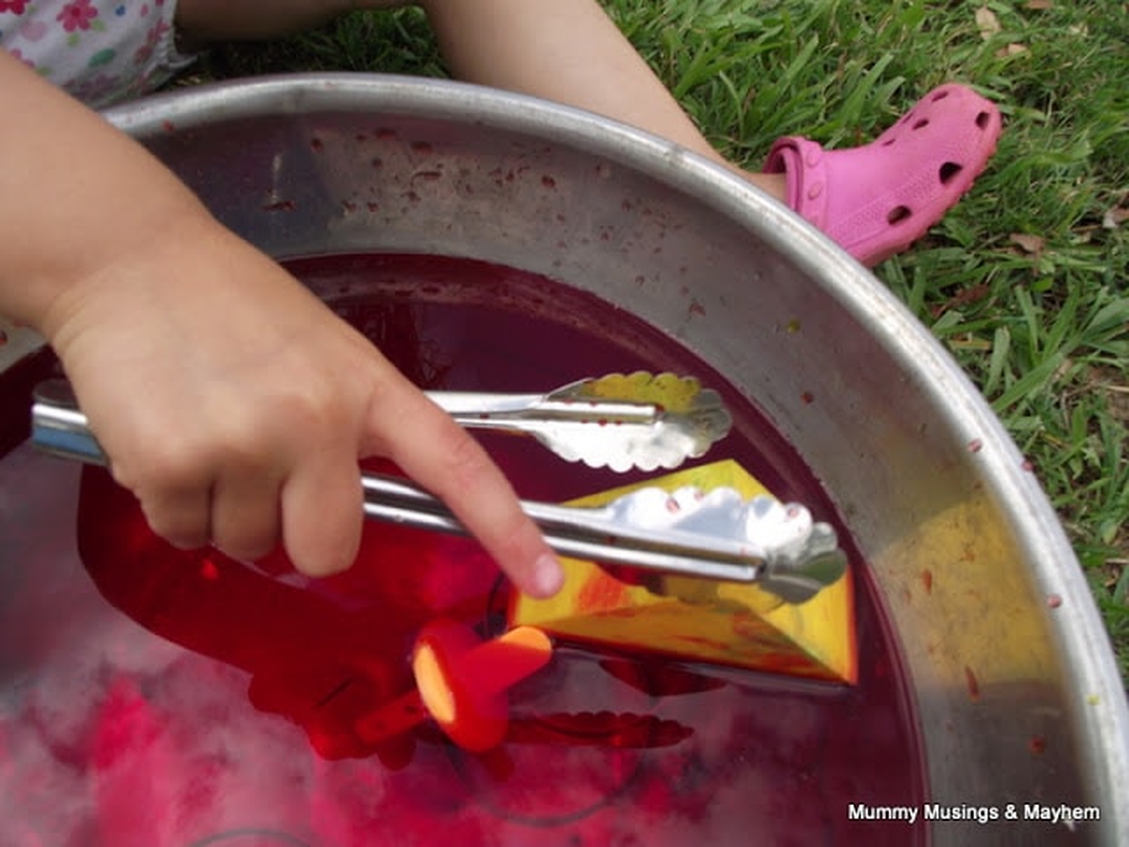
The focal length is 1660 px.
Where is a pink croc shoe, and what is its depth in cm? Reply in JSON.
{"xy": [891, 173], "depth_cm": 65.8}
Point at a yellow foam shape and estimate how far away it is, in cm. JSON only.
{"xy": [701, 606], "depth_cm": 50.2}
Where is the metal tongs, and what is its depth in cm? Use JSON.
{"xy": [568, 528], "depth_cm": 46.3}
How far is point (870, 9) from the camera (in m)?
0.75
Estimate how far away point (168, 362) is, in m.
0.44
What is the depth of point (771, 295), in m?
0.56
